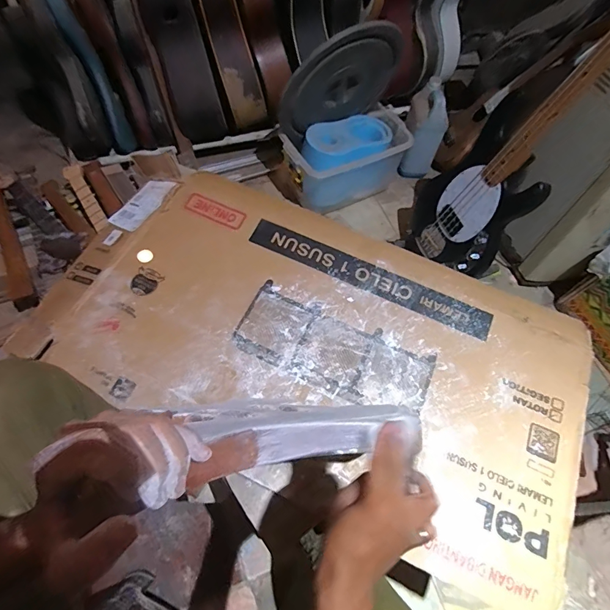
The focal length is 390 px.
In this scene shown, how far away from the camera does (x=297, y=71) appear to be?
1.068 m

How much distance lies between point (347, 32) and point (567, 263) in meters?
0.928

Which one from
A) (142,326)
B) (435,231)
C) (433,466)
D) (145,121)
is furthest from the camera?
(145,121)

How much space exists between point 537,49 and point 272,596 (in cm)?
183.7

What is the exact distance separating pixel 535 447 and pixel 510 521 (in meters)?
0.132

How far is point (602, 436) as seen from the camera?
1.078 metres

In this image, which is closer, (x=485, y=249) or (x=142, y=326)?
(x=142, y=326)

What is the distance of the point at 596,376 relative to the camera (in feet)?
3.922

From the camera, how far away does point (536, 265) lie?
124.5 centimetres

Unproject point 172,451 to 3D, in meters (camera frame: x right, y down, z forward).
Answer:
(-0.086, 0.095, 0.252)

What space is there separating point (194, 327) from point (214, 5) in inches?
38.61

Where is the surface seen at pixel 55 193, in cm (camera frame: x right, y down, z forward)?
(-79.2, -35.5, 123.6)

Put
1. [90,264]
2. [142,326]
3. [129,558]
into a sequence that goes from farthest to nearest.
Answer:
[129,558]
[90,264]
[142,326]

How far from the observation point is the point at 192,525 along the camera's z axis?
3.047ft

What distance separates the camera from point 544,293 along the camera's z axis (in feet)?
4.416

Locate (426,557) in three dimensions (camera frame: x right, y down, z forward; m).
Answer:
(0.180, 0.374, 0.577)

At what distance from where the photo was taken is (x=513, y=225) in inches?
50.43

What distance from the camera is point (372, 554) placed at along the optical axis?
36.1 cm

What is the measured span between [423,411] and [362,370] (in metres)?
0.125

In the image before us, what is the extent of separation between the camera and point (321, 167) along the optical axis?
1.242 meters

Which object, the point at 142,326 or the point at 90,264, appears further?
the point at 90,264

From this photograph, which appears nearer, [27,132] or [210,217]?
[210,217]

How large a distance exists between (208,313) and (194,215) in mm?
236
